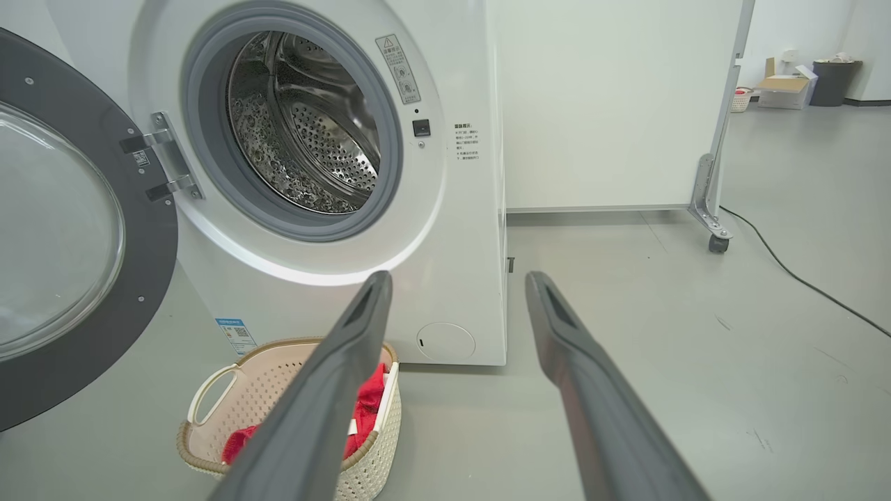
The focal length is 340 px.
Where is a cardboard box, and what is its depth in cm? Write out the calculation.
Location: (787, 89)
Endpoints: (762, 81), (812, 94)
Size in the image = √((812 − 762)² + (94 − 81)²) = 52 px
Real size ≈ 30.3 cm
Depth = focal length × real size ÷ size in the image = 340 × 30.3 ÷ 52 = 198.1 cm
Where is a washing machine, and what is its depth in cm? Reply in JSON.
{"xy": [233, 129], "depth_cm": 51.4}
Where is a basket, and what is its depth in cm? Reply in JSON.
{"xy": [273, 362], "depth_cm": 56.3}
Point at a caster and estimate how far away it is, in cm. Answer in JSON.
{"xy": [719, 244], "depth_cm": 85.6}
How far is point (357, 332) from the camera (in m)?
0.077
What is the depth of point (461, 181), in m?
0.431
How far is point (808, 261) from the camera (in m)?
0.788
